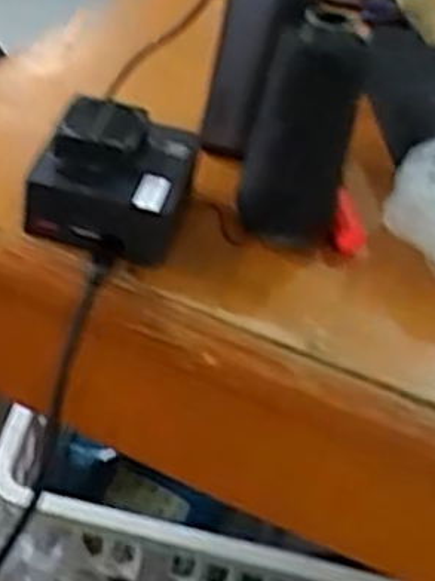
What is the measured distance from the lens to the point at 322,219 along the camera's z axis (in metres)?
0.461

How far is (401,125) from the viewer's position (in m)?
0.589

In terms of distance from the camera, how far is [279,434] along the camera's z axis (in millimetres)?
439

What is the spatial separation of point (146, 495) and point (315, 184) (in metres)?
0.417

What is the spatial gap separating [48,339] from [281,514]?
5.53 inches

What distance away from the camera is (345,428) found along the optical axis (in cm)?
42.1

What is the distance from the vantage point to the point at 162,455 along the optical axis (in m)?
0.491

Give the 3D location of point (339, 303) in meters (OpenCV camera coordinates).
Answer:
(0.055, 0.005, 0.450)

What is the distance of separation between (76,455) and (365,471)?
390 millimetres

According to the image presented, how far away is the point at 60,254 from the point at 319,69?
0.145 meters

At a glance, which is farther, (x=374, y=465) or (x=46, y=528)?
(x=46, y=528)

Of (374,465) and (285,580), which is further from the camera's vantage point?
(285,580)

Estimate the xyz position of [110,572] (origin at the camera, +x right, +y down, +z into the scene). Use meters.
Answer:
(-0.083, 0.214, 0.753)

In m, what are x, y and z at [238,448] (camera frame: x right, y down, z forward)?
(0.009, 0.072, 0.458)

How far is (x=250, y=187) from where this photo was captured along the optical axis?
0.456 m

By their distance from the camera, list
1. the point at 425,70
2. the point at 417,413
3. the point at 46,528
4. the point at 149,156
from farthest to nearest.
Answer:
the point at 46,528, the point at 425,70, the point at 149,156, the point at 417,413

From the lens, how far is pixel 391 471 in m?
0.426

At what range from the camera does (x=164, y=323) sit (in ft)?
1.396

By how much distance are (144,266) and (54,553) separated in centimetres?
34.7

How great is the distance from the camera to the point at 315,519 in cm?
47.3

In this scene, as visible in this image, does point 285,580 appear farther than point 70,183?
Yes

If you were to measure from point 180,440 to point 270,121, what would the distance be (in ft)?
0.521

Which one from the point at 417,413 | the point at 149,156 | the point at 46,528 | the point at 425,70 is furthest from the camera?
the point at 46,528
